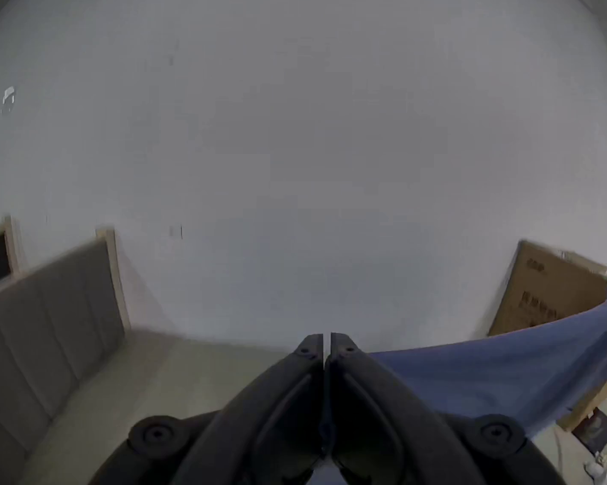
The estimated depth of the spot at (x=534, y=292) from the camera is 60.1 cm.
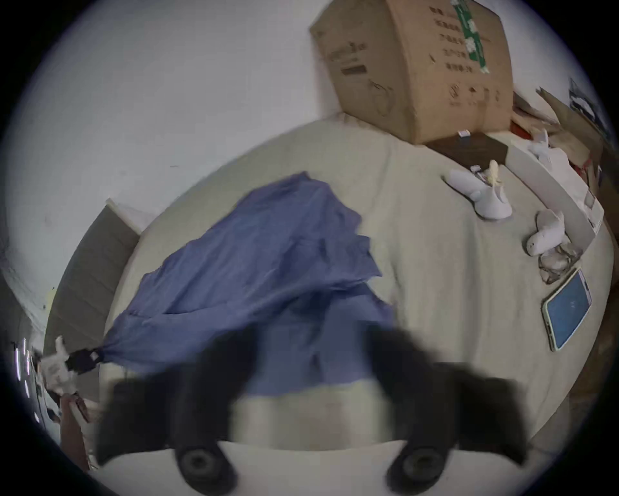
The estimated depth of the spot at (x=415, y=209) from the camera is 24.8 cm.
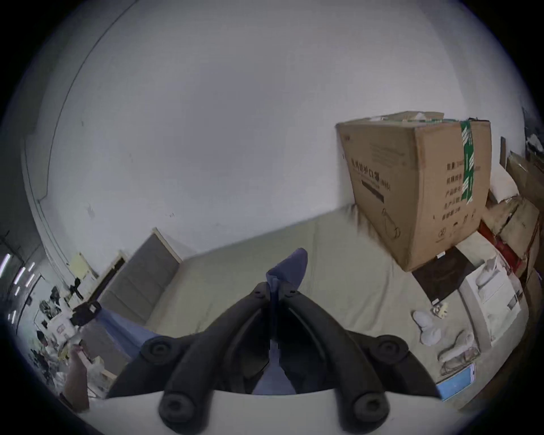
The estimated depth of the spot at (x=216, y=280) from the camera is 87.0 cm.
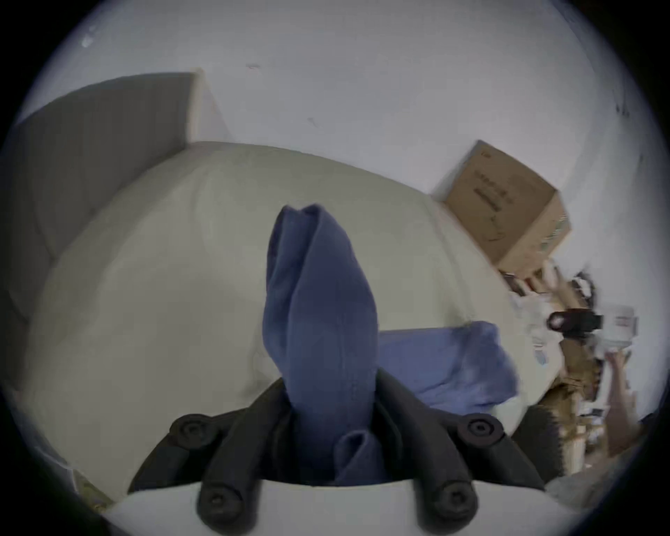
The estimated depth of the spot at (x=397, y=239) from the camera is 56.4 cm.
